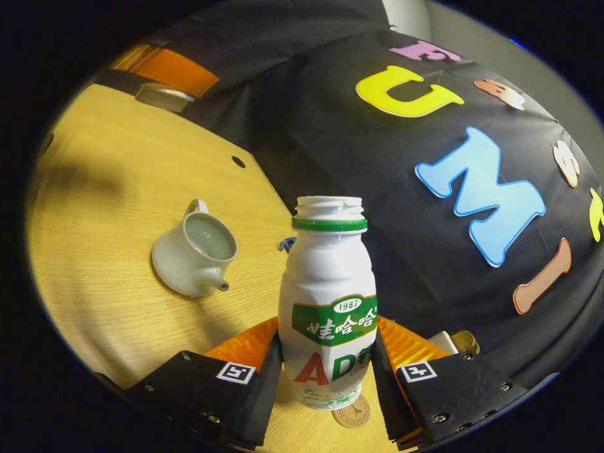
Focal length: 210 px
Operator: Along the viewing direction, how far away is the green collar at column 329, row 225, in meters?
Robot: 0.082 meters.
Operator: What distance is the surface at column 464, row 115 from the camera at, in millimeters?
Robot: 363 millimeters.
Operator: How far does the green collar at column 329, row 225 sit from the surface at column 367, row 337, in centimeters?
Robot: 7.2 centimeters.
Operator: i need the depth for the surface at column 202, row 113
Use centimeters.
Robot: 58.3 centimeters.
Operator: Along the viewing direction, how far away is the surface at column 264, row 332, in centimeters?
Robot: 10.8 centimeters.
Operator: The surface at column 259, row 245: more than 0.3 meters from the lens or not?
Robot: Yep.
